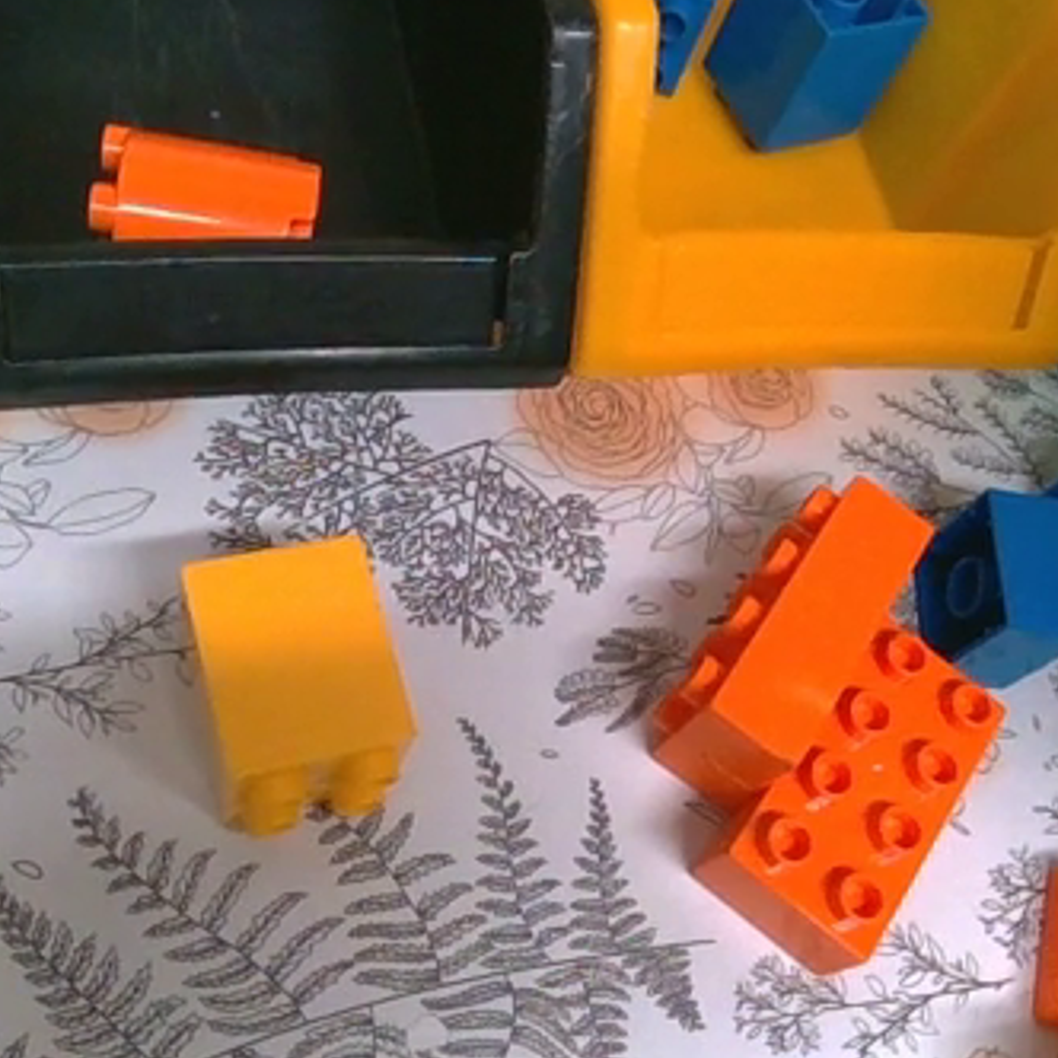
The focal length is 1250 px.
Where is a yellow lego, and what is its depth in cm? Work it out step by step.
Pixel: (294, 680)
Opposite edges: (206, 703), (400, 667)
Span in the image = sqrt((400 - 206)^2 + (703 - 667)^2) = 197 px
Physical span ≈ 3.2 cm
Depth = focal length * physical span / span in the image = 1250 * 3.2 / 197 = 20.3 cm
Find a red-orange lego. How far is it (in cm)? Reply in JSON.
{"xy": [839, 750], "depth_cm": 23.5}
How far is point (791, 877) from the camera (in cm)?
22.3
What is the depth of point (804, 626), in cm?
23.1
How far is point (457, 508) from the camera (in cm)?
26.1
